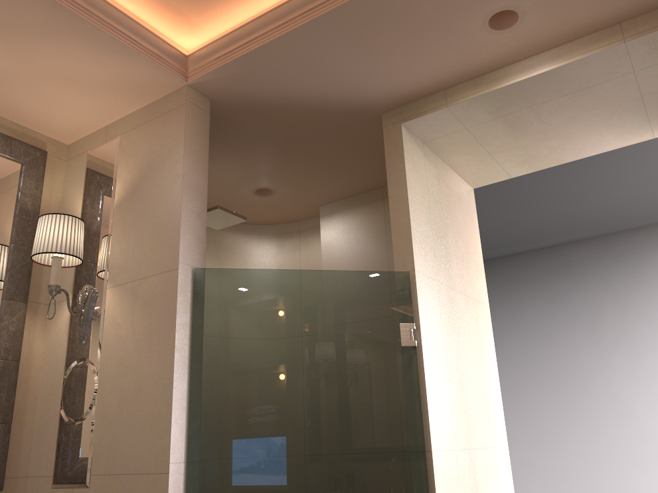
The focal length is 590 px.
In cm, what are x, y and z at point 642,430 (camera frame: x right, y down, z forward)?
(213, 126, 401)

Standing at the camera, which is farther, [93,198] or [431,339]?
[93,198]

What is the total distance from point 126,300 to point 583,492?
356 centimetres

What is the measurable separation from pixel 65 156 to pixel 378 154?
1.40 m

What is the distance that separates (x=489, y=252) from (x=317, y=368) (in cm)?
195

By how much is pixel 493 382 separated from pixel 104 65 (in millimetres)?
2046

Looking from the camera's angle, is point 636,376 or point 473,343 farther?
point 636,376

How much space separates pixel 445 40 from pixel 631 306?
3.06 metres

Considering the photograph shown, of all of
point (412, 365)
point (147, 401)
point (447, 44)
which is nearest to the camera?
point (147, 401)

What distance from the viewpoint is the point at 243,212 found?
3391 mm

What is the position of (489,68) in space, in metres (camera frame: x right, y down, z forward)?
(0.59, -0.66, 2.18)

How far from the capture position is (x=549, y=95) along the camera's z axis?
7.32 feet

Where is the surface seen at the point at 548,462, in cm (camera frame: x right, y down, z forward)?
(159, 157, 429)

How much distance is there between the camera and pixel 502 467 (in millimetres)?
2484

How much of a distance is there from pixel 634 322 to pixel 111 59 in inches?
151

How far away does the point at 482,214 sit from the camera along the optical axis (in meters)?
3.98

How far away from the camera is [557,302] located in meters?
4.53

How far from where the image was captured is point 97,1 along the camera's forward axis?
186 centimetres

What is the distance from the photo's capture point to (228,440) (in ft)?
16.4

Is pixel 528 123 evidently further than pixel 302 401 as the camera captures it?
No

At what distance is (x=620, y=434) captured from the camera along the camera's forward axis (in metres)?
4.08

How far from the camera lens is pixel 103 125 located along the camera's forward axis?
2.45m

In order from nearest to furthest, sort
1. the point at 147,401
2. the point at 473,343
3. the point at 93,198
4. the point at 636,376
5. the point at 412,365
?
the point at 147,401 → the point at 93,198 → the point at 473,343 → the point at 636,376 → the point at 412,365
